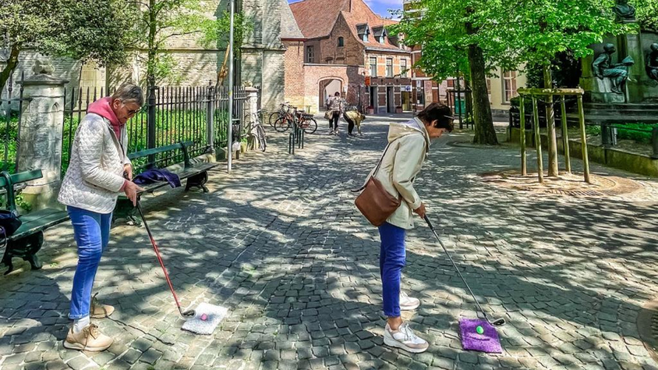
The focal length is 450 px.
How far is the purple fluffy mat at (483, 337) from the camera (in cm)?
323.6
